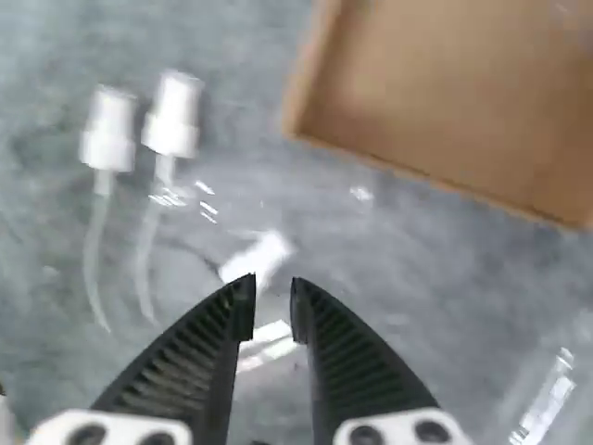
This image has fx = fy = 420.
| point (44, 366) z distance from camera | 10.6 inches. |
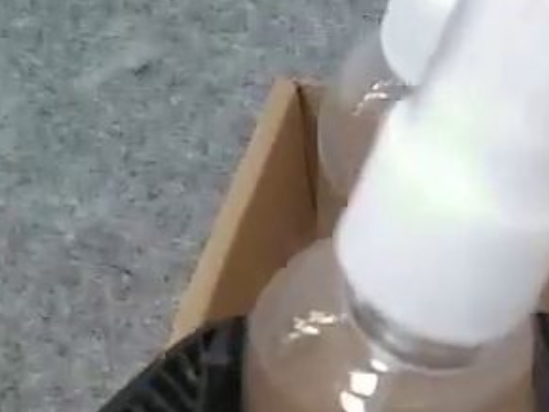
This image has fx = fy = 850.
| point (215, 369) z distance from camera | 4.5 inches. |
